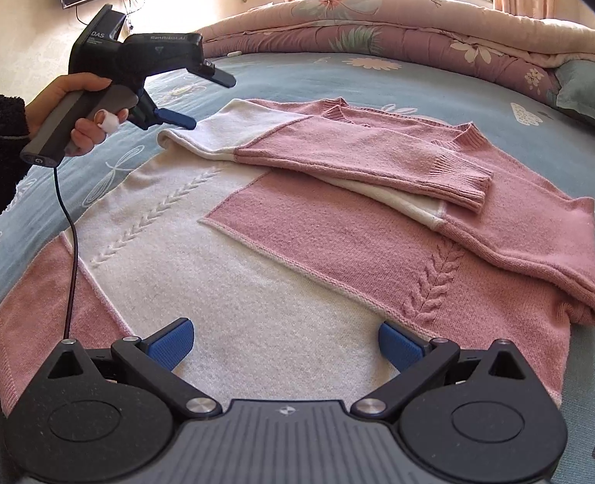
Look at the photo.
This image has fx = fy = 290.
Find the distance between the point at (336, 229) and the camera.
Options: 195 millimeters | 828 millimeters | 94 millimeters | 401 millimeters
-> 195 millimeters
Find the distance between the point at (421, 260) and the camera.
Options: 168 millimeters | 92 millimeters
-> 168 millimeters
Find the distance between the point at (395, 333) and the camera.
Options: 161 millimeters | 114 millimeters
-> 114 millimeters
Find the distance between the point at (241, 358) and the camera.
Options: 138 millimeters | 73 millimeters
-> 138 millimeters
